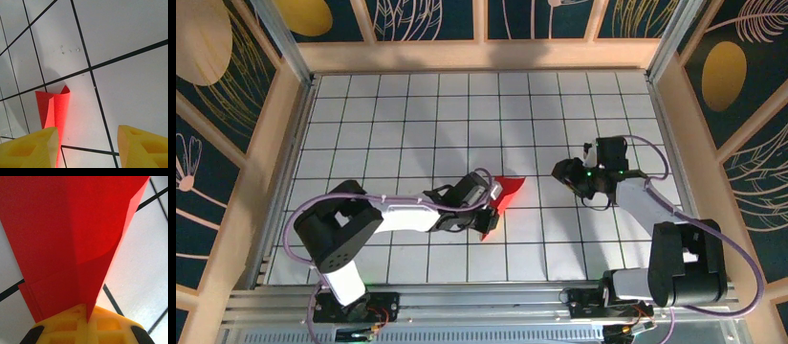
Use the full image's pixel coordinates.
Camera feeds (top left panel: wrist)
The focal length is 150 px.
**What's the straight-line gap from fingertip to the paper plane at pixel (55, 107)? Report lengths in mm. Answer in a sentence.**
Measured at the fingertips, my distance to the paper plane at pixel (55, 107) is 128mm.

